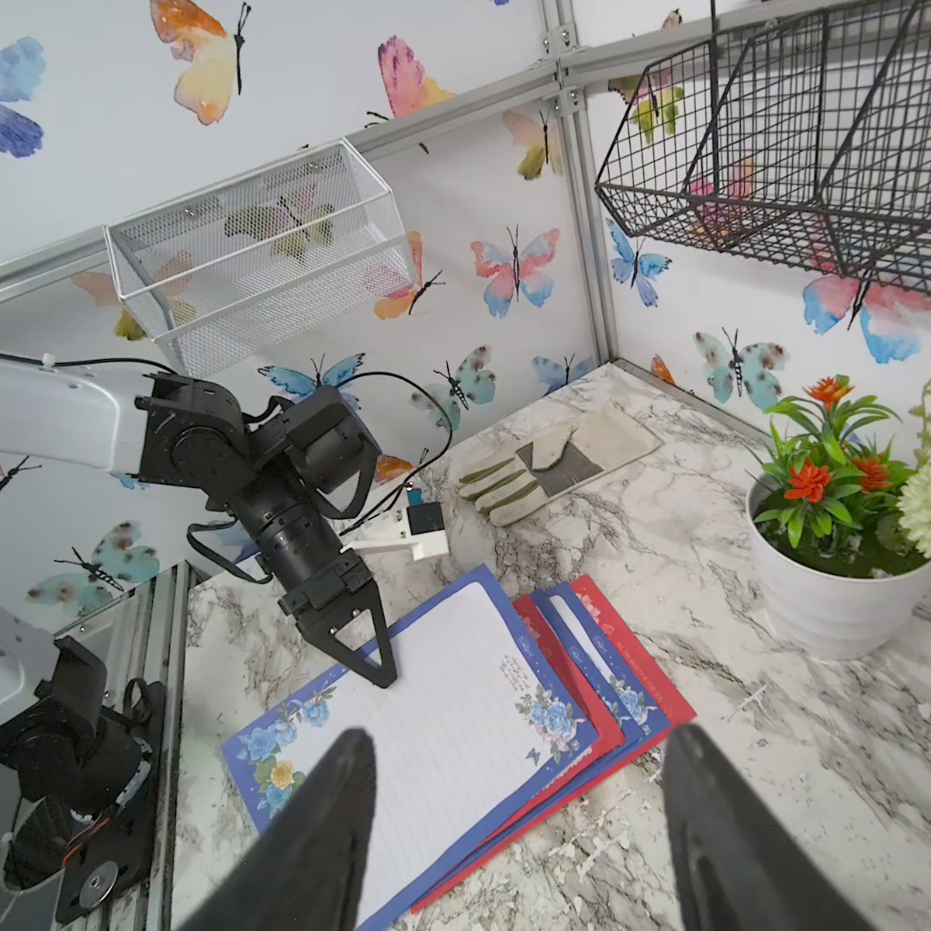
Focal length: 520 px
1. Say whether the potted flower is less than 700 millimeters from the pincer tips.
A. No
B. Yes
B
